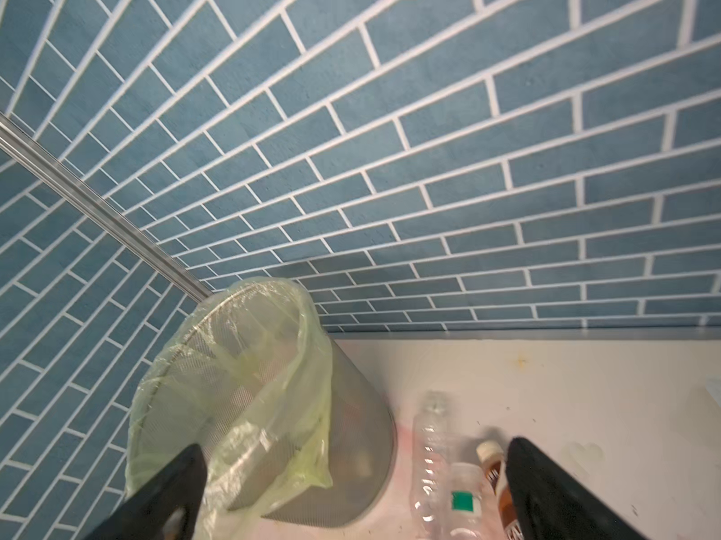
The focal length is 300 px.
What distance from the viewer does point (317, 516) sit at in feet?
1.242

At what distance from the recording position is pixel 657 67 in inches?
9.78

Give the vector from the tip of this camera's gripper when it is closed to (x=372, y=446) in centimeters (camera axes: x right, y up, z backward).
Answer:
(2.0, -17.2, -31.6)

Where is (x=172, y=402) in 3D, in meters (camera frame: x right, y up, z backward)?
(-0.258, -0.172, -0.404)

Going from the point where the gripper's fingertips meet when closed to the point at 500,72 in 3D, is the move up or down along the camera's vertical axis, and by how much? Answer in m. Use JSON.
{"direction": "up", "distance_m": 0.216}

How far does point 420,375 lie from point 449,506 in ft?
0.660

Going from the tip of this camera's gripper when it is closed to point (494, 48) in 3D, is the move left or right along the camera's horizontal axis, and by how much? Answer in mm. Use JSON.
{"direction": "right", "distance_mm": 116}

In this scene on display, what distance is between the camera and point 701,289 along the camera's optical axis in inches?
14.85

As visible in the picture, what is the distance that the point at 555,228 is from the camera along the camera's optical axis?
0.373 meters

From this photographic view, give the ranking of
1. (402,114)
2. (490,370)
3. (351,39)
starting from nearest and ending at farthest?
1. (351,39)
2. (402,114)
3. (490,370)

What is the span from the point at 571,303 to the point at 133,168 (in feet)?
2.391

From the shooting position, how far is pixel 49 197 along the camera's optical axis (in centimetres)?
55.7

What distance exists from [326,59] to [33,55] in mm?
415

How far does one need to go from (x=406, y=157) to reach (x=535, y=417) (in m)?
0.372

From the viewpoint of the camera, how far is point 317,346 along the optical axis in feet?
0.999

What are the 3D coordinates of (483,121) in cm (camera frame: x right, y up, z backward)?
(12.1, 13.7, -31.0)

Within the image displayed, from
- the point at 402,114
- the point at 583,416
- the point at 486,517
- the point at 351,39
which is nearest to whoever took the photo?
the point at 351,39

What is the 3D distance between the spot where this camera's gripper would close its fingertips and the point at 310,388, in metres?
0.193

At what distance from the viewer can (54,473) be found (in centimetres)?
50.8

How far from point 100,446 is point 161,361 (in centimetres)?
34.0

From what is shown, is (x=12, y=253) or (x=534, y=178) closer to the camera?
(x=534, y=178)

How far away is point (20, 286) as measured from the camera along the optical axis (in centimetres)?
50.6

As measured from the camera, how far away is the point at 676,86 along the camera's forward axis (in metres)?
0.253

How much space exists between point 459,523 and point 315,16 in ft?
1.713

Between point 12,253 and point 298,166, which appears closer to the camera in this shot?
point 298,166

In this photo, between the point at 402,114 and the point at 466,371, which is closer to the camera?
the point at 402,114

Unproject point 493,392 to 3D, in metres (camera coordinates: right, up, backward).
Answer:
(0.205, -0.178, -0.471)
